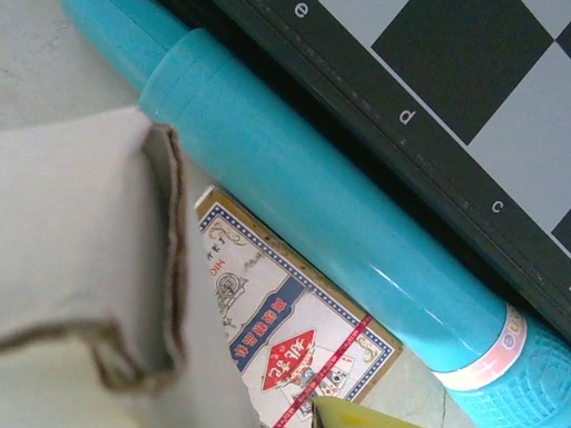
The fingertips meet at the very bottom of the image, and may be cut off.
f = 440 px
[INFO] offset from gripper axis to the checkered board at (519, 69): 7.0 cm right / 6.5 cm up
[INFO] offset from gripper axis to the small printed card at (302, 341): 0.9 cm right / 2.0 cm down
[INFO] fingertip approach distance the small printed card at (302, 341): 5.3 cm
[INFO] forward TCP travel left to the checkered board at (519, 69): 6.8 cm
